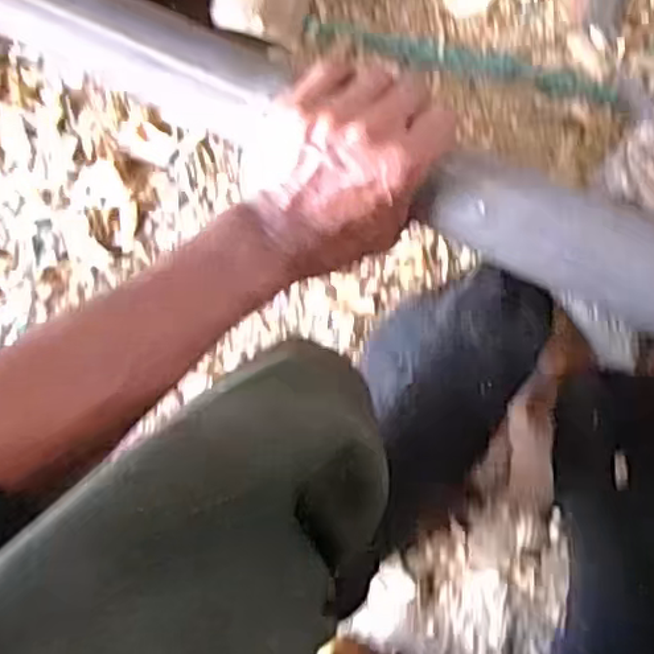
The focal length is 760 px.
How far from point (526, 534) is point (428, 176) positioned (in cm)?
27.0

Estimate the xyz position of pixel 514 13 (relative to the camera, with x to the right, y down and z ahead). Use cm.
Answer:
(12.7, -21.2, 47.6)

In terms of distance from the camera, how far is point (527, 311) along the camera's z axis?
18.09 inches

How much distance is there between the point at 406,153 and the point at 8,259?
31.2cm

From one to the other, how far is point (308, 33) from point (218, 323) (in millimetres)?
221

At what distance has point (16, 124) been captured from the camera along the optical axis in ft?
1.736

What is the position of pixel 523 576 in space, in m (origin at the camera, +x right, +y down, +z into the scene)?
(0.135, 0.161, 0.553)

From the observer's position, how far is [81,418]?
346mm

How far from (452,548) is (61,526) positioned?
40.8 cm

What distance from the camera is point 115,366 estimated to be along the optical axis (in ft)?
1.177

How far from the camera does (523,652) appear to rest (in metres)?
0.562

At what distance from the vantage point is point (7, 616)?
167 millimetres

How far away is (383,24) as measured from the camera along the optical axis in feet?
1.605

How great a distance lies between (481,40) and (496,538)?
1.106ft

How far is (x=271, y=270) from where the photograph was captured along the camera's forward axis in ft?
1.330

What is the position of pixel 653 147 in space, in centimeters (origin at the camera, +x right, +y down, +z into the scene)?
(20.3, -11.2, 44.9)

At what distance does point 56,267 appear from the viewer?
0.546 m
